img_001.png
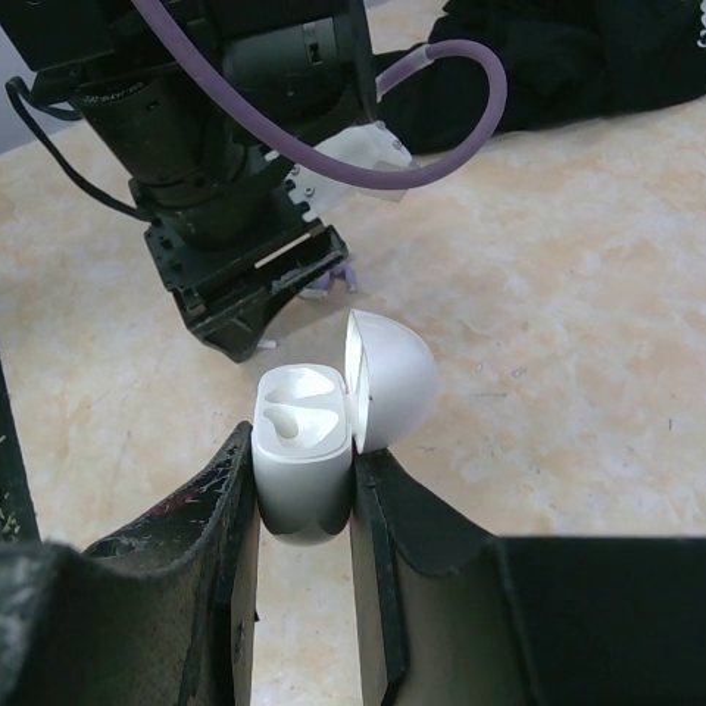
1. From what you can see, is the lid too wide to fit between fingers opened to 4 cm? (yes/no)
No
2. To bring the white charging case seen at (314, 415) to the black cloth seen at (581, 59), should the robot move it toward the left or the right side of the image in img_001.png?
right
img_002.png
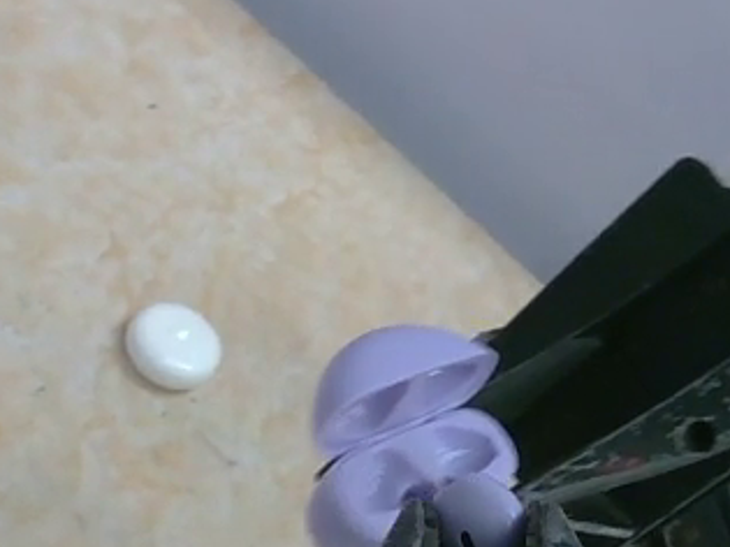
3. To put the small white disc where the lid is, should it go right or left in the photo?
right
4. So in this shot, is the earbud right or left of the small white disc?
right
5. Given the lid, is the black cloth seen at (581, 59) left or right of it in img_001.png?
right
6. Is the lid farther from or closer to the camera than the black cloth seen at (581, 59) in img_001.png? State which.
closer
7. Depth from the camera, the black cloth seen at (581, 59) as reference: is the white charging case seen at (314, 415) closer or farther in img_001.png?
closer
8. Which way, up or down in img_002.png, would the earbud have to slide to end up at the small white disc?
up
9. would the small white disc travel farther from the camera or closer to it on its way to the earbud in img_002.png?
closer
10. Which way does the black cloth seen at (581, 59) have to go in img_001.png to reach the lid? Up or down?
down
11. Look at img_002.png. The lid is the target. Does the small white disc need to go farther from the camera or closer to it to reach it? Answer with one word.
closer
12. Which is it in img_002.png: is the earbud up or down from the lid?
down
